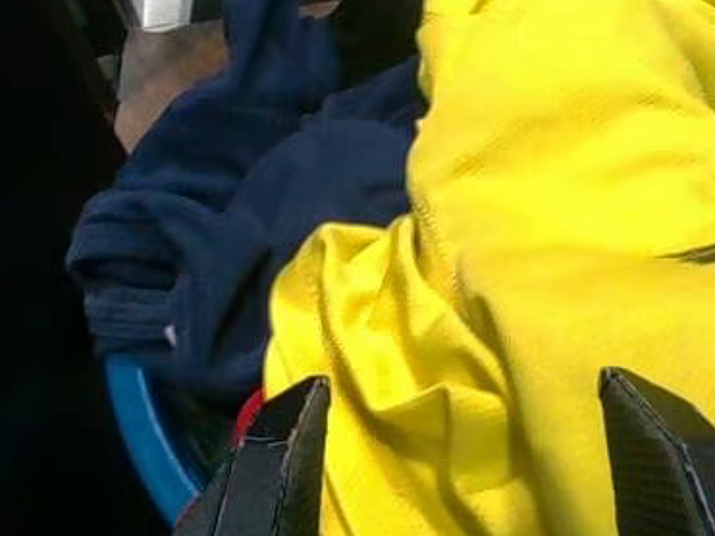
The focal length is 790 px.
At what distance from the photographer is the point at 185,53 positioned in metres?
1.062

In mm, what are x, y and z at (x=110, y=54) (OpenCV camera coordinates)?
(-332, -285, 1070)

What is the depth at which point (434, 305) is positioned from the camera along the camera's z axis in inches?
7.75

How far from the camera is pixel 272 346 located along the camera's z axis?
0.234m

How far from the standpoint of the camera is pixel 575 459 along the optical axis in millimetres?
149

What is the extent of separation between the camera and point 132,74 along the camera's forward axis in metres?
1.062

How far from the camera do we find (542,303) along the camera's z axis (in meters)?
0.167

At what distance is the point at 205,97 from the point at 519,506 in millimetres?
194

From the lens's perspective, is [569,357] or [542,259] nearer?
[569,357]

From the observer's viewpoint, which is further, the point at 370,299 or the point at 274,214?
the point at 274,214

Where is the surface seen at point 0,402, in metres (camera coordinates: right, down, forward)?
(-0.112, 0.042, 0.244)

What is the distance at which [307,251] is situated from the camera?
0.247 meters

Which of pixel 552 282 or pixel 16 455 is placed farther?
pixel 16 455

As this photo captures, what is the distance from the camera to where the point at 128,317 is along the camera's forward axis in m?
0.261

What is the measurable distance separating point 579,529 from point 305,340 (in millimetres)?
105

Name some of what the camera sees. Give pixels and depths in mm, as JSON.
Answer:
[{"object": "blue basket", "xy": [141, 440], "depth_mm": 247}, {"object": "yellow shirt", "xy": [650, 226], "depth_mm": 206}]
